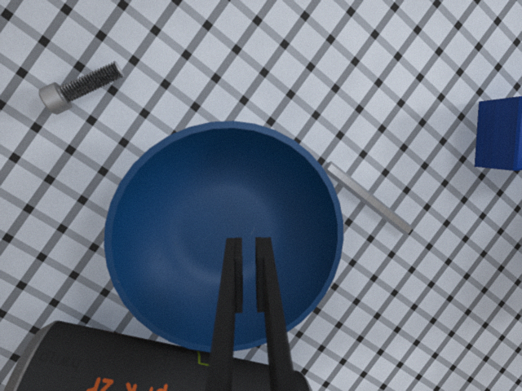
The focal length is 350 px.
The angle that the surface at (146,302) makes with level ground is 62 degrees.
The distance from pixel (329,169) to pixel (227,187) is 5 cm.
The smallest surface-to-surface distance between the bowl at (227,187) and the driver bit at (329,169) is 2 cm.
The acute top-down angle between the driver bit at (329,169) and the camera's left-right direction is 37 degrees.
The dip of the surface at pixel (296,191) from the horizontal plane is 46 degrees.
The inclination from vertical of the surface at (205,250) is 90 degrees.
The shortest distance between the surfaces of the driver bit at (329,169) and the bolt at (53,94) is 11 cm.
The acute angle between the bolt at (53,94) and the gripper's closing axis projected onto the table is 26 degrees.
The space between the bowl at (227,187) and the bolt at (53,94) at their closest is 4 cm.
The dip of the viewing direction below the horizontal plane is 76 degrees.
